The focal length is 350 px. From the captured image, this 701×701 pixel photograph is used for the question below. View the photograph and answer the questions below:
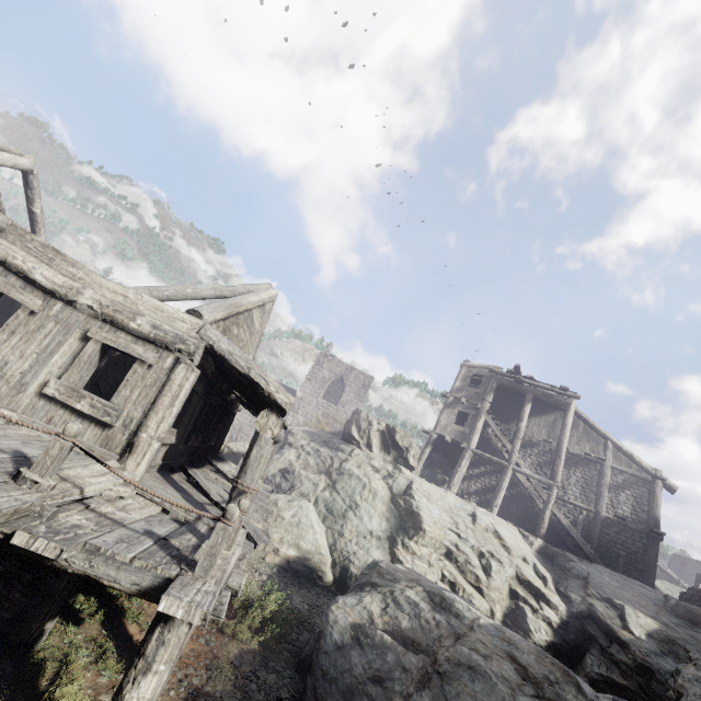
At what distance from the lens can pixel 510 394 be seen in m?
24.2

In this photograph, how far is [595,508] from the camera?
19703 mm

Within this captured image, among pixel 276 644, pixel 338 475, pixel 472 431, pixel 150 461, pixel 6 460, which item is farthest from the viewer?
pixel 472 431

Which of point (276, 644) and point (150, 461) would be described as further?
point (276, 644)

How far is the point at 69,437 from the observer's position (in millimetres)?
4336

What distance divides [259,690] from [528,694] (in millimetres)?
4729

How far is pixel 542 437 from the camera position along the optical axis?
2233 centimetres

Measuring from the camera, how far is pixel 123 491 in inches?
214

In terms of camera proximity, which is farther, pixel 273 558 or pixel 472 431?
pixel 472 431

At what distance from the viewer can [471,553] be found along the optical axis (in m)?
14.2

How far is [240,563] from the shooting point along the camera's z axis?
225 inches

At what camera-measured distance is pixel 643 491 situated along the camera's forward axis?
19609 mm

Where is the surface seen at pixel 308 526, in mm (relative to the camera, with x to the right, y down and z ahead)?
(-1650, 6877, 13711)

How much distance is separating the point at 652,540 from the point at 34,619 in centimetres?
2501

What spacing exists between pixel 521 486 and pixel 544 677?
1740 centimetres

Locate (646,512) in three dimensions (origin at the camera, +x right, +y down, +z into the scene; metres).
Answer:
(16.15, 8.81, 19.11)

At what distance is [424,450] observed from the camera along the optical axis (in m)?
21.8

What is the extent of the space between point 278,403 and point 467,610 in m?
5.83

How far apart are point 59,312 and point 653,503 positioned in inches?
1058

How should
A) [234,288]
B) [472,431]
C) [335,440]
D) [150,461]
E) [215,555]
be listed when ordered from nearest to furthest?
1. [215,555]
2. [150,461]
3. [234,288]
4. [335,440]
5. [472,431]

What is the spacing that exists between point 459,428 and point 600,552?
9.38 metres

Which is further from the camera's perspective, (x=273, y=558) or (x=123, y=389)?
(x=273, y=558)

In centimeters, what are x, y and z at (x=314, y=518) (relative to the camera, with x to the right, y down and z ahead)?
(-145, 683, 1423)
